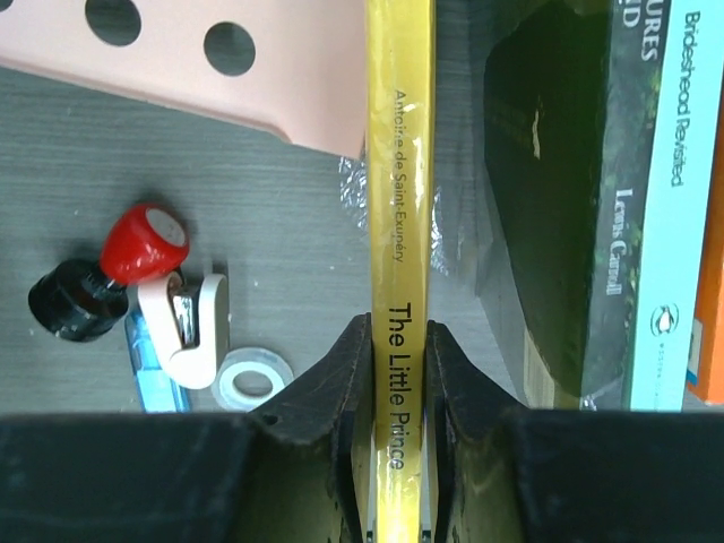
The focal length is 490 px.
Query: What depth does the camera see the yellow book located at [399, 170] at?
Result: The camera is 10.3 cm from the yellow book located at [399, 170].
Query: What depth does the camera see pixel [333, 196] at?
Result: The camera is 26.8 cm from pixel [333, 196].
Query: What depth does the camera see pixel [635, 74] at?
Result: The camera is 9.9 cm from pixel [635, 74].
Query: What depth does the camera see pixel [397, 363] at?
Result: The camera is 11.9 cm from pixel [397, 363].
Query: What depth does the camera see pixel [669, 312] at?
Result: The camera is 14.9 cm from pixel [669, 312].
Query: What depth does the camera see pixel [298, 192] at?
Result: The camera is 26.7 cm from pixel [298, 192].
